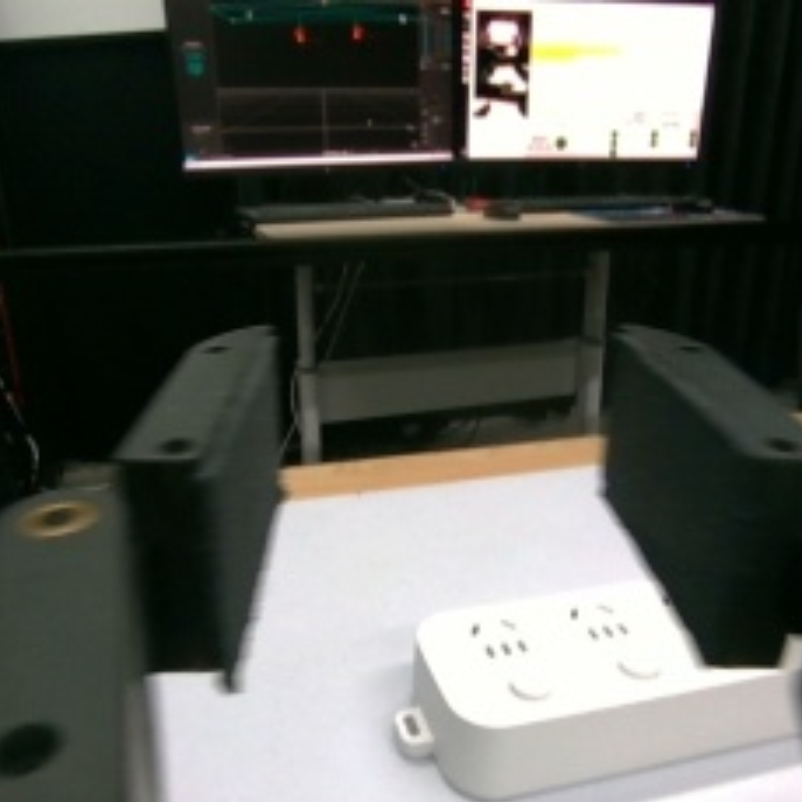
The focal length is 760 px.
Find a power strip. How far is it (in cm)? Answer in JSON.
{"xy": [590, 688], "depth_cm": 26.6}
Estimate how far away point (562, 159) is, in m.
1.89
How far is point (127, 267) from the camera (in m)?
1.11
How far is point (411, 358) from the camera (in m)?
2.04
